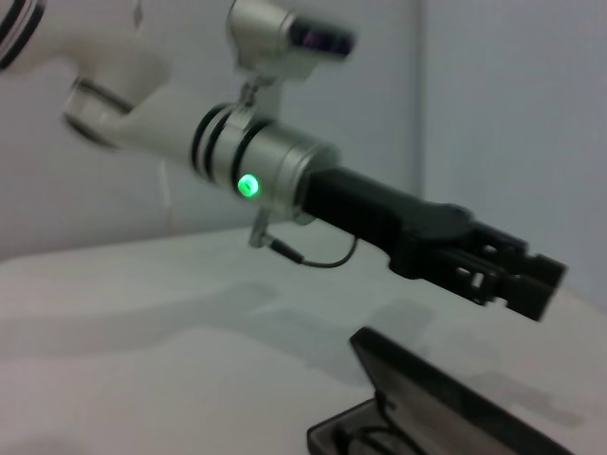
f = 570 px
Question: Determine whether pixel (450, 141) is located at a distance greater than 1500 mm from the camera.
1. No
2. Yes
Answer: 1. No

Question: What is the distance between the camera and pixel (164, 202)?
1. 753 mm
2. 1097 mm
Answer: 1. 753 mm

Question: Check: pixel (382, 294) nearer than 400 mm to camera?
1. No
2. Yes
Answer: 1. No

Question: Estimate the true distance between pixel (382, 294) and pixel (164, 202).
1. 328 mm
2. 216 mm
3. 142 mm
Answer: 1. 328 mm

